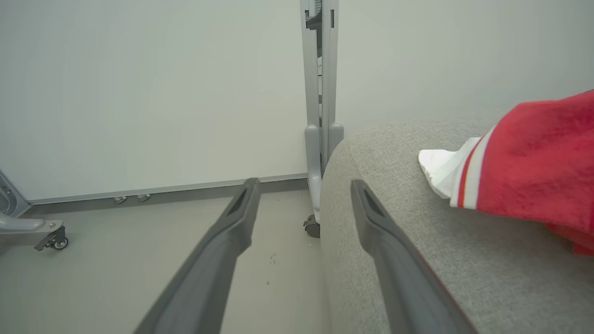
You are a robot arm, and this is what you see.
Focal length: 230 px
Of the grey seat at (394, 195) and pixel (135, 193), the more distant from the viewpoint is pixel (135, 193).
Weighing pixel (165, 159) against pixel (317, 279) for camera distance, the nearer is pixel (317, 279).
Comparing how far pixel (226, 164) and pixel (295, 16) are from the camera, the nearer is pixel (295, 16).
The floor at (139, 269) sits 55.6 cm from the camera.
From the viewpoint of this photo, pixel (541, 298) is 11.8 cm away.
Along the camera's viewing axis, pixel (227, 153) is 65.6 cm out.
